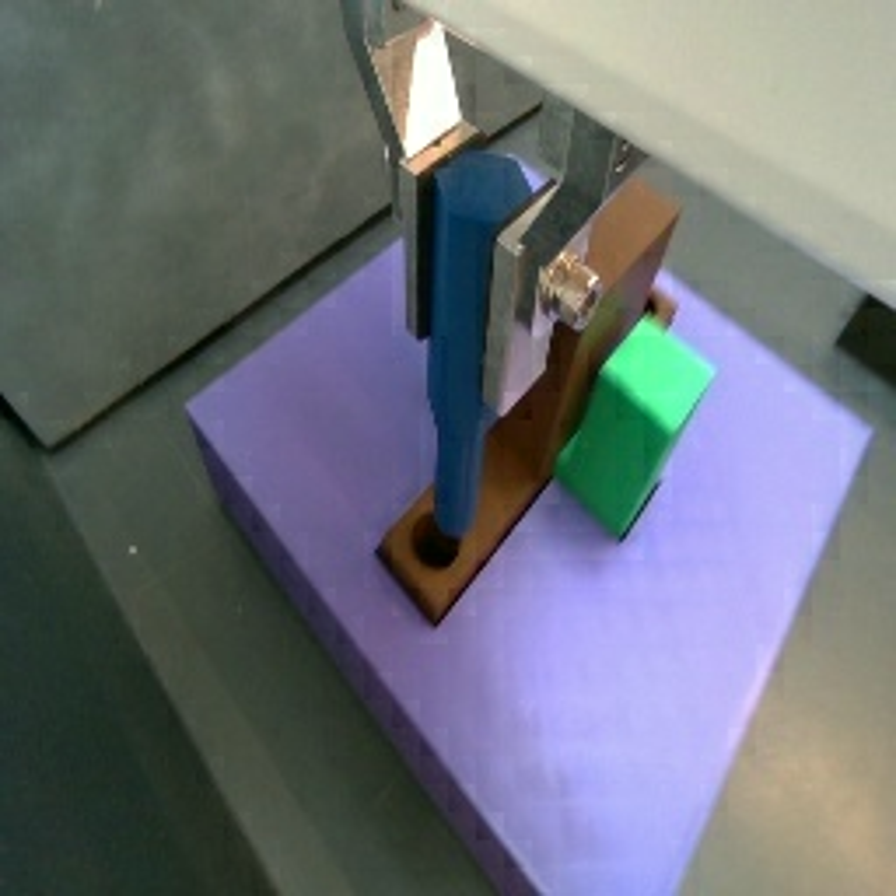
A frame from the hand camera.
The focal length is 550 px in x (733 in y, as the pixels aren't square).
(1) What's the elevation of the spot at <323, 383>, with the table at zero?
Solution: It's 53 mm up.
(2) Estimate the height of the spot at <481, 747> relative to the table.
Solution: Its height is 52 mm.
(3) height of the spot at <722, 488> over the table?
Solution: It's 53 mm up.
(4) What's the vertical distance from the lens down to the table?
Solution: The camera is at 244 mm.
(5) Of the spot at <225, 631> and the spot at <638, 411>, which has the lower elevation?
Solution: The spot at <225, 631> is lower.
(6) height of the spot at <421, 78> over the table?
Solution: Its height is 186 mm.
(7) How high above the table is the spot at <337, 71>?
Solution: It's 64 mm up.
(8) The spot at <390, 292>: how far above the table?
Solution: It's 54 mm up.
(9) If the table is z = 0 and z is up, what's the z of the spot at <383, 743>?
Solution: Its height is 0 mm.
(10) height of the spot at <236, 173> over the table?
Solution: It's 49 mm up.
